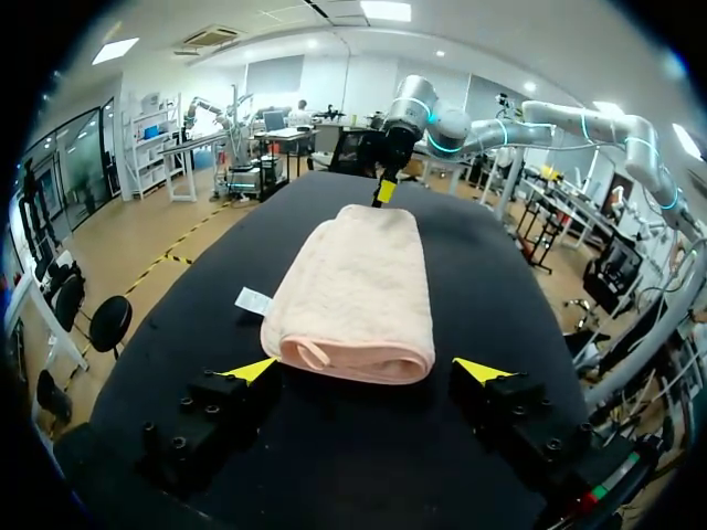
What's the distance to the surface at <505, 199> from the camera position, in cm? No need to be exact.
202 cm.
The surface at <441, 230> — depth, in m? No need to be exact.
About 0.53 m from the camera.
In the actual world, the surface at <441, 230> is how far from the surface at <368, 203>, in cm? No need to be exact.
Roughly 20 cm.
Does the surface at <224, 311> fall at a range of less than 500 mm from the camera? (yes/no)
yes
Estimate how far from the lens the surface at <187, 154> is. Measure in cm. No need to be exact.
Approximately 176 cm.
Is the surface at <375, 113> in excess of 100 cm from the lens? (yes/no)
yes
